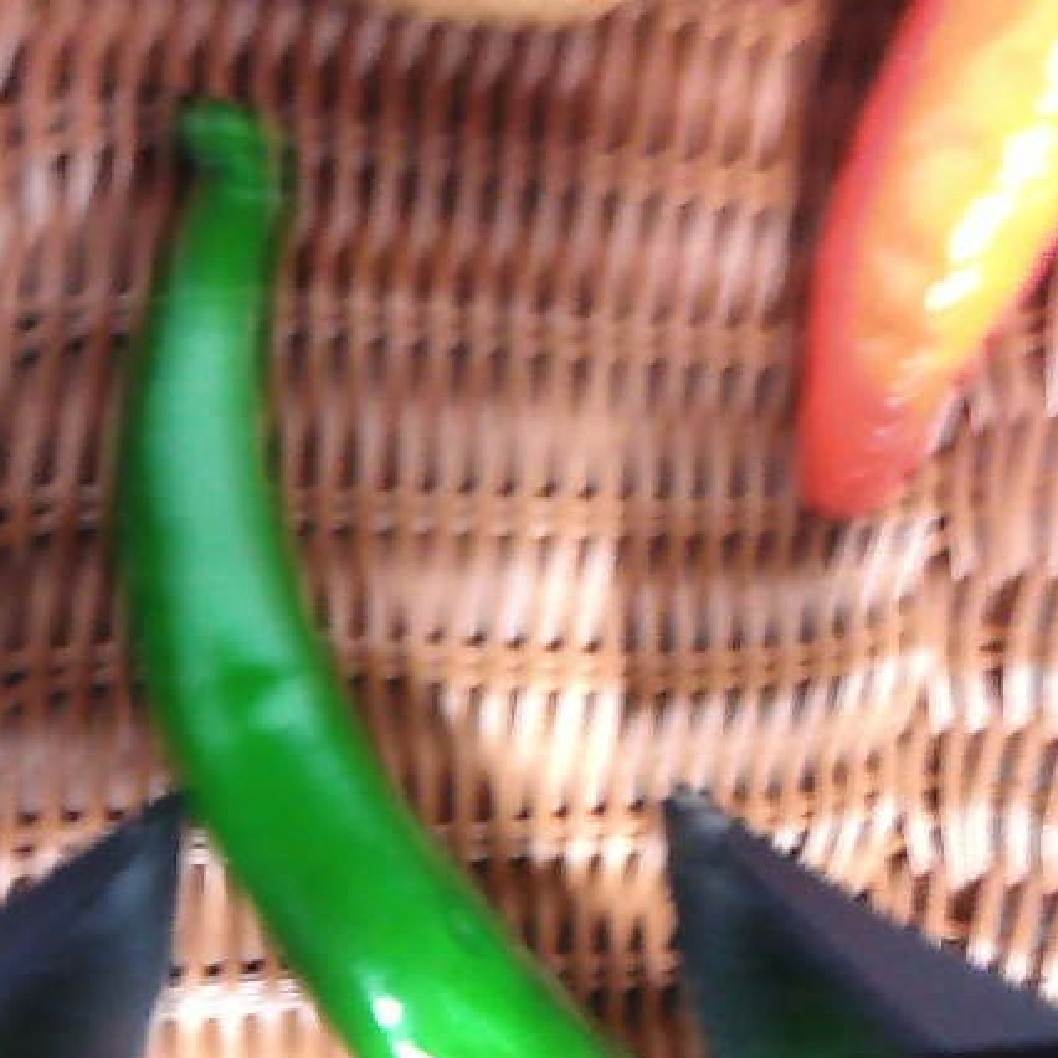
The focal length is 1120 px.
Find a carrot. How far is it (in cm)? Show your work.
Location: (954, 224)
Endpoints: (845, 158), (1038, 275)
Size in pixels = √((1038 - 845)² + (275 - 158)²) = 226 px
True size ≈ 2.7 cm
Depth = focal length × true size / size in pixels = 1120 × 2.7 / 226 = 13.4 cm
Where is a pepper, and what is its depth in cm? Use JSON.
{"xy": [264, 748], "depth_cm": 12.8}
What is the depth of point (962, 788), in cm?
15.9
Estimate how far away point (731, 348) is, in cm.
15.6
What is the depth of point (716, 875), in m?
0.102
